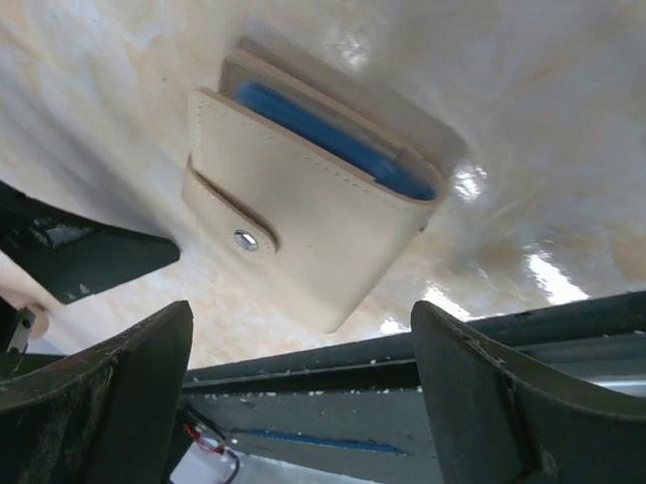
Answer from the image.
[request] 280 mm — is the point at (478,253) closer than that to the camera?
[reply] yes
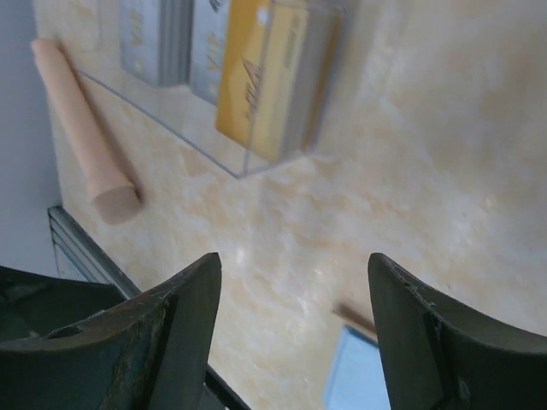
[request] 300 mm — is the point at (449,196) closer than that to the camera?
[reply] yes
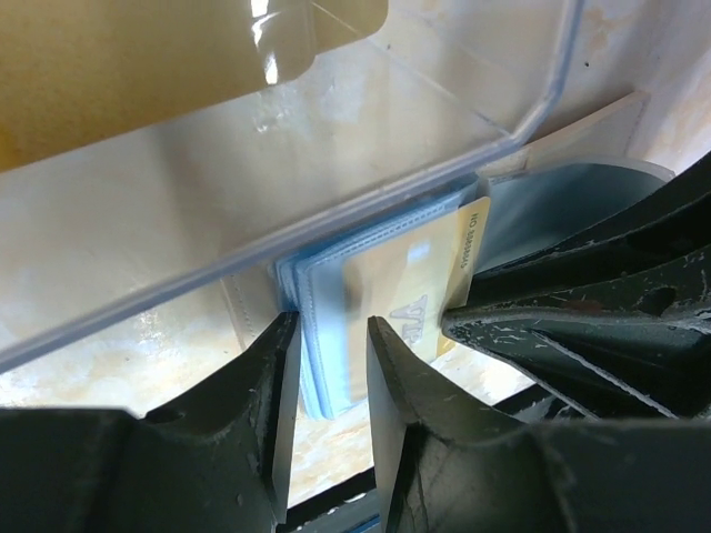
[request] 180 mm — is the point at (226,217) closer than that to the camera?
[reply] yes
